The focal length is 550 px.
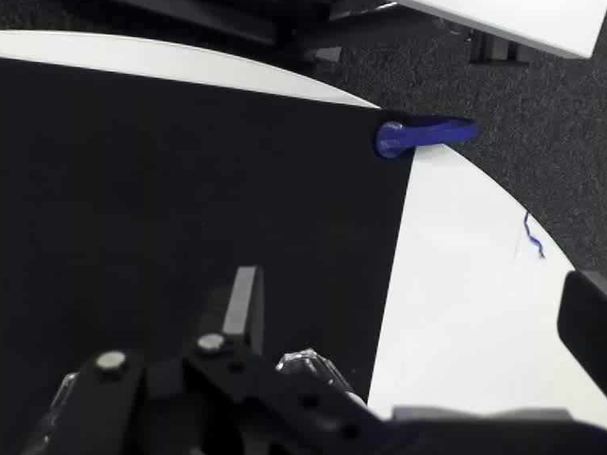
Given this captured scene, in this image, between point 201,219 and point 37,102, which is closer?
point 37,102

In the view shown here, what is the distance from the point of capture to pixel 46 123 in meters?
0.377

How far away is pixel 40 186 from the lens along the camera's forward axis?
15.24 inches

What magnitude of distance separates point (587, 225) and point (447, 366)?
3.608 ft

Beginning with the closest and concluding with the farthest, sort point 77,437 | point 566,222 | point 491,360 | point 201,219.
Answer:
point 77,437
point 201,219
point 491,360
point 566,222

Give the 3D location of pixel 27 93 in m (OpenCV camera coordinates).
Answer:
(-0.187, -0.091, 0.369)

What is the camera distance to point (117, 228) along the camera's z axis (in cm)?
40.8

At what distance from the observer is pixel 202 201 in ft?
1.375

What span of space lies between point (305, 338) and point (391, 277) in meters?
0.092

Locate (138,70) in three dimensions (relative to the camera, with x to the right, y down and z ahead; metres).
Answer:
(-0.116, -0.111, 0.385)

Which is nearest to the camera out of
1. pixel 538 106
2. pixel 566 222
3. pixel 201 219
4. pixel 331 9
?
pixel 201 219

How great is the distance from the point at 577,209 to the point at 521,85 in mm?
371

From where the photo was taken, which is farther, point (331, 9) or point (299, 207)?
point (331, 9)

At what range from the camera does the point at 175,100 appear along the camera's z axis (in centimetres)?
39.4

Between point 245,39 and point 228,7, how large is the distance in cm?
6.5

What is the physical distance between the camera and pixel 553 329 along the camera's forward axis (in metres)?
0.539

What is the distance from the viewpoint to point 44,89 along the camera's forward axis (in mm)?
371

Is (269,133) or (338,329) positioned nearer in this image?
(269,133)

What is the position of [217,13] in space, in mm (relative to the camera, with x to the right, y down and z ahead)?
(-154, -384, 973)

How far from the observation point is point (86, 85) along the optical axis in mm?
377

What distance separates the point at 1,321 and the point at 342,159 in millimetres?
285

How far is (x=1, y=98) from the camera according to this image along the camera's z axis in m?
0.366

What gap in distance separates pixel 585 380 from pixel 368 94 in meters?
0.769
